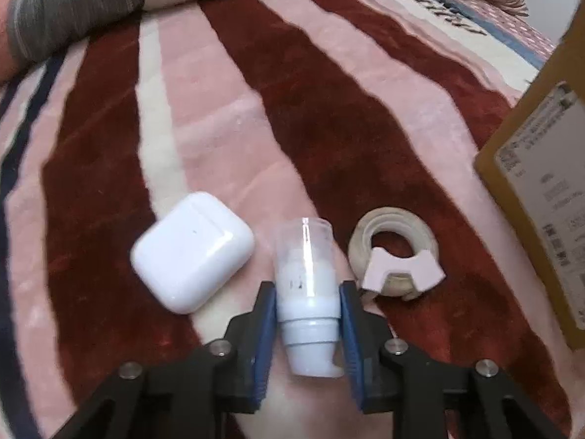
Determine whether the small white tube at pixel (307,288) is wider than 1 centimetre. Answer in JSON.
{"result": true}
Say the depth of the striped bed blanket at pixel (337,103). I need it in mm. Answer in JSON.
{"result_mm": 190}
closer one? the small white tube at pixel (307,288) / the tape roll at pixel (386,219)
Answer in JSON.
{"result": "small white tube"}
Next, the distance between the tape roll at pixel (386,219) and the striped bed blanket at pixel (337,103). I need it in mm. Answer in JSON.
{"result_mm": 90}
